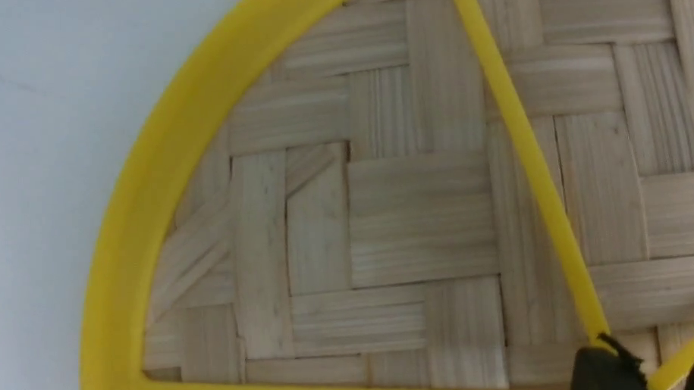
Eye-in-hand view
[request] Measure how far point (219, 65) and the lid at (419, 219) are from each other.
[reply] Roughly 58 mm.
[request] Camera distance of the lid at (419, 219)?
[reply] Roughly 139 mm.
[request] What's the range from the camera to point (329, 296)?
[reply] Roughly 141 mm.
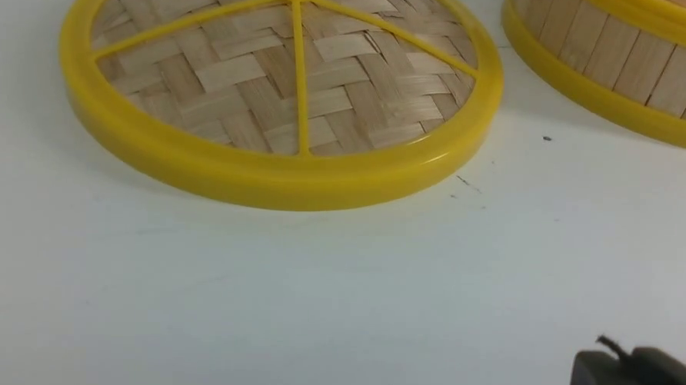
[request] Measure how far point (674, 131) and the lid at (282, 79) are from each other.
[reply] Roughly 204 mm.
[request] Camera distance of point (507, 365)?
[reply] Roughly 244 mm.
[request] What's the range from the camera to the lid at (282, 79)?
[reply] Roughly 311 mm.
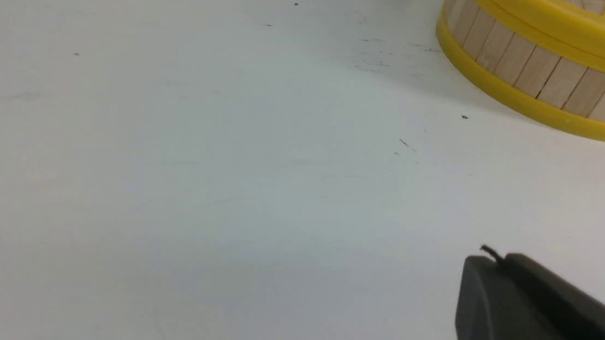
[request] Measure how far point (527, 242) and the steamer basket at (531, 67) are from each other.
[reply] Roughly 138 mm.
[request] Camera distance of the steamer basket at (531, 67)?
[reply] Roughly 348 mm.
[request] What's the range from the camera to point (61, 46)?
[reply] Roughly 327 mm.
